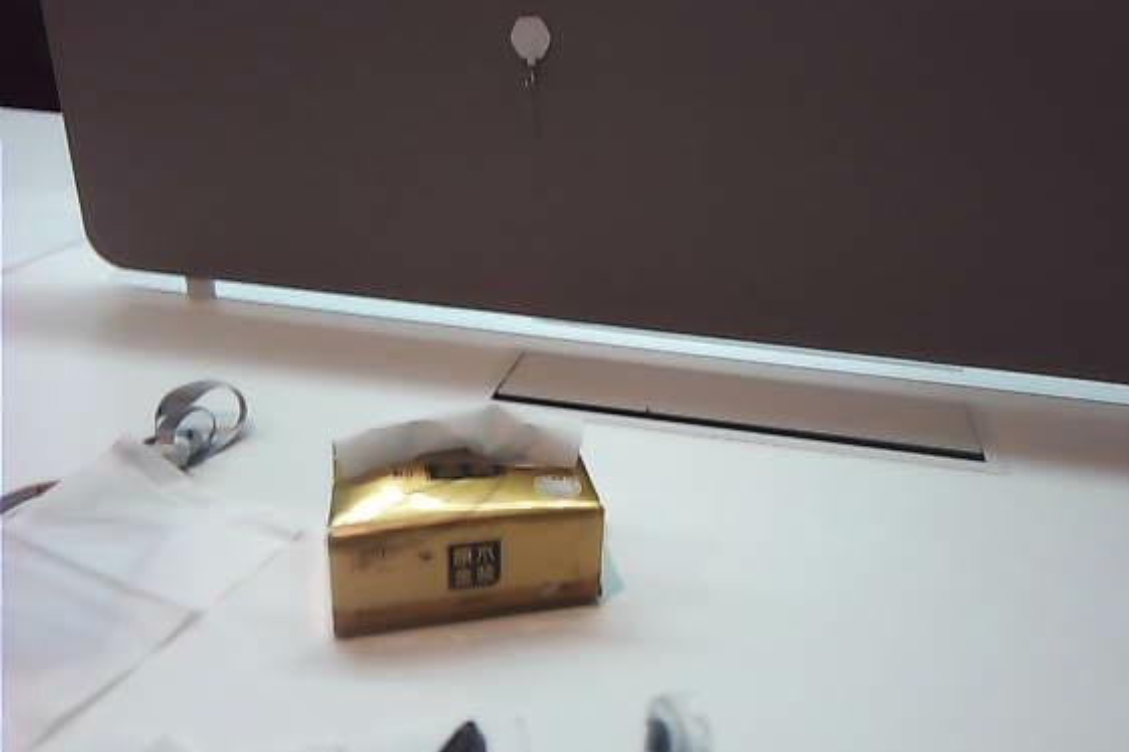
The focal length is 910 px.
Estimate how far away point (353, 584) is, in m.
0.44
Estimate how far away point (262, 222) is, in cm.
79.8
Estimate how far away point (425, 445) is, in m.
0.47
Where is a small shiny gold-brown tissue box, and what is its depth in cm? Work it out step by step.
Location: (463, 547)
Edges: (329, 549), (602, 516)
Apparent span = √((602 - 329)² + (549 - 516)²) = 275 px
Actual span ≈ 13.2 cm
Distance = focal length · actual span / apparent span = 910 · 13.2 / 275 = 43.7 cm
